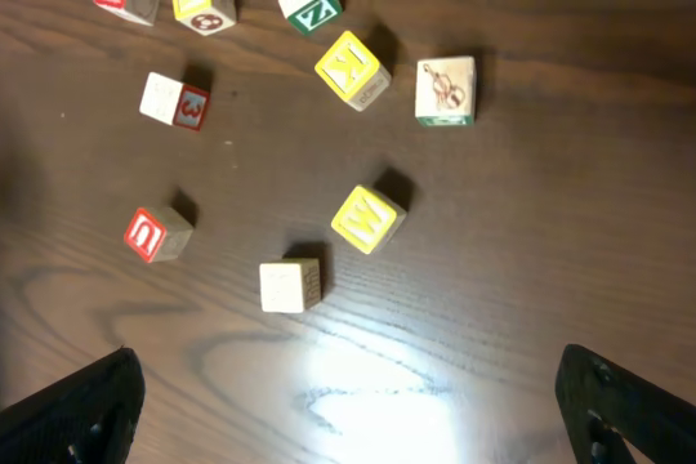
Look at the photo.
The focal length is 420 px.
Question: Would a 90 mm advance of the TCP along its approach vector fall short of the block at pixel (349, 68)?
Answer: yes

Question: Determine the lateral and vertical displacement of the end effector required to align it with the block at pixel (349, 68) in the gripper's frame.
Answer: right 4 mm, up 56 mm

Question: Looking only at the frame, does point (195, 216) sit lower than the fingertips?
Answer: no

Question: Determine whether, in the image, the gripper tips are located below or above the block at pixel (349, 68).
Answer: below

